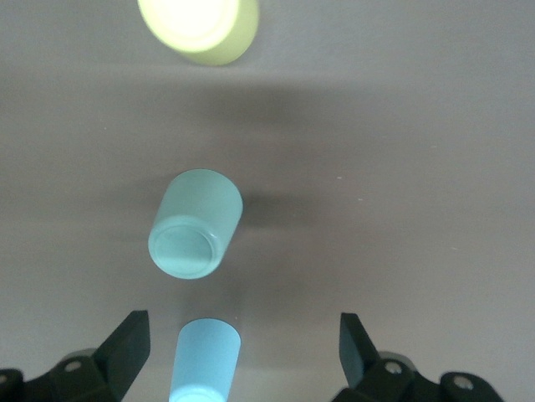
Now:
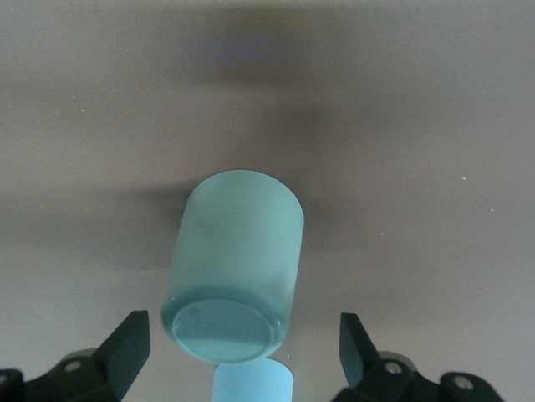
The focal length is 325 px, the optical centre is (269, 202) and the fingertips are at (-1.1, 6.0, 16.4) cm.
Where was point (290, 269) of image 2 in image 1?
[229, 223]
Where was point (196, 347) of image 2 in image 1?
[168, 263]
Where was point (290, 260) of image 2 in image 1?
[230, 219]
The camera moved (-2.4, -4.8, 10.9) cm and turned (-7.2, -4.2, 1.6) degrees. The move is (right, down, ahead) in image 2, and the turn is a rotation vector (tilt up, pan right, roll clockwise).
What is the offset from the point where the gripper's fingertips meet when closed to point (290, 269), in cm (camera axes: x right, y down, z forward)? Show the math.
Match in image 1: (229, 223)
Lens distortion: small
Corrected for the turn = (229, 223) rotated by (7.2, 4.2, -1.6) degrees = (253, 183)
Shift in y = 183 - 269 = -86 px
Pixels from centre = 183 - 202 = -19 px
Depth = (focal length * move down - pixels from centre * move ahead) / shift = (325 * (-4.8) - (-19) * 10.9) / (-86) = (-1560 - (-207.1)) / (-86) = -1352.9 / (-86) = 15.7 cm
Right of the camera = (x - centre x) * depth / focal length = (290 - 269) * 15.7 / 325 = 1.0 cm
Down from the camera = (y - centre y) * depth / focal length = (269 - 202) * 15.7 / 325 = 3.2 cm
Offset = (right, down, depth) - fingertips = (1.0, 3.2, 15.7) - (-1.1, 6.0, 16.4) = (2.1, -2.8, -0.7) cm
Between the fingers? no
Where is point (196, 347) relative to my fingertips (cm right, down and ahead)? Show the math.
Match in image 1: (168, 263)
Lens distortion: small
Corrected for the turn = (168, 263) rotated by (7.2, 4.2, -1.6) degrees = (196, 223)
Shift in y = 223 - 347 = -124 px
Pixels from centre = 223 - 202 = 21 px
Depth = (focal length * move down - pixels from centre * move ahead) / shift = (325 * (-4.8) - 21 * 10.9) / (-124) = (-1560 - 228.9) / (-124) = -1788.9 / (-124) = 14.4 cm
Right of the camera = (x - centre x) * depth / focal length = (196 - 269) * 14.4 / 325 = -3.2 cm
Down from the camera = (y - centre y) * depth / focal length = (347 - 202) * 14.4 / 325 = 6.4 cm
Offset = (right, down, depth) - fingertips = (-3.2, 6.4, 14.4) - (-1.1, 6.0, 16.4) = (-2.1, 0.4, -2.0) cm
Between the fingers? maybe
